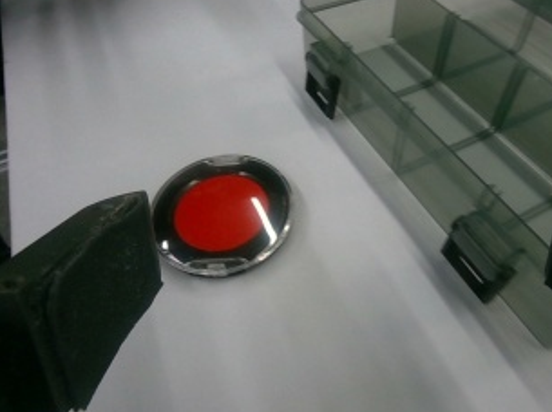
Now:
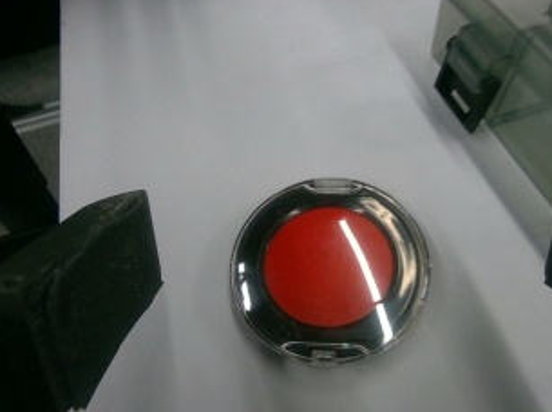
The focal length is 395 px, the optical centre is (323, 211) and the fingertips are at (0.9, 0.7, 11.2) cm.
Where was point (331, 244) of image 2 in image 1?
[225, 199]
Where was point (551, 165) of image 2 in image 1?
[388, 138]
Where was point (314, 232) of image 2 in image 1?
[211, 192]
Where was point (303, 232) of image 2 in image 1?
[203, 193]
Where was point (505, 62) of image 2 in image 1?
[340, 65]
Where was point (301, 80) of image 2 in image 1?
[207, 93]
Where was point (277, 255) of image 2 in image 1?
[184, 210]
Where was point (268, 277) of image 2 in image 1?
[177, 224]
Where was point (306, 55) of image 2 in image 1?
[211, 75]
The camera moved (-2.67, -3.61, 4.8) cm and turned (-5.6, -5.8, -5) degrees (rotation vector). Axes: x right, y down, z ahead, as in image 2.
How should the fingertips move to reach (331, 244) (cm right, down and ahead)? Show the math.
Match in image 1: (225, 199)
Lens distortion: small
Without the rotation = (225, 199) rotated by (5.6, 5.8, 5) degrees = (269, 154)
Shift in y = 154 − 244 = -90 px
Pixels from centre = 154 − 211 = -57 px
Depth = (focal length × move down − pixels from centre × move ahead) ÷ shift = (395 × (-3.61) − (-57) × 4.8) ÷ (-90) = (-1425.95 − (-273.6)) ÷ (-90) = -1152.35 ÷ (-90) = 12.8 cm
Right of the camera = (x − centre x) × depth ÷ focal length = (331 − 323) × 12.8 ÷ 395 = 0.3 cm
Down from the camera = (y − centre y) × depth ÷ focal length = (244 − 211) × 12.8 ÷ 395 = 1.1 cm
From the fingertips = (right, down, depth) − fingertips = (0.3, 1.1, 12.8) − (0.9, 0.7, 11.2) = (-0.6, 0.4, 1.6) cm
Is that point where the fingertips would close? maybe
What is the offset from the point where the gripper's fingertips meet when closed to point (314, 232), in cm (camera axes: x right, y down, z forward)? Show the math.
Match in image 1: (211, 192)
Lens distortion: small
Without the rotation = (211, 192) rotated by (5.6, 5.8, 5) degrees = (256, 146)
Shift in y = 146 − 232 = -86 px
Pixels from centre = 146 − 211 = -65 px
Depth = (focal length × move down − pixels from centre × move ahead) ÷ shift = (395 × (-3.61) − (-65) × 4.8) ÷ (-86) = (-1425.95 − (-312)) ÷ (-86) = -1113.95 ÷ (-86) = 13.0 cm
Right of the camera = (x − centre x) × depth ÷ focal length = (314 − 323) × 13.0 ÷ 395 = -0.3 cm
Down from the camera = (y − centre y) × depth ÷ focal length = (232 − 211) × 13.0 ÷ 395 = 0.7 cm
From the fingertips = (right, down, depth) − fingertips = (-0.3, 0.7, 13.0) − (0.9, 0.7, 11.2) = (-1.2, 0.0, 1.8) cm
Is that point where the fingertips would close? no
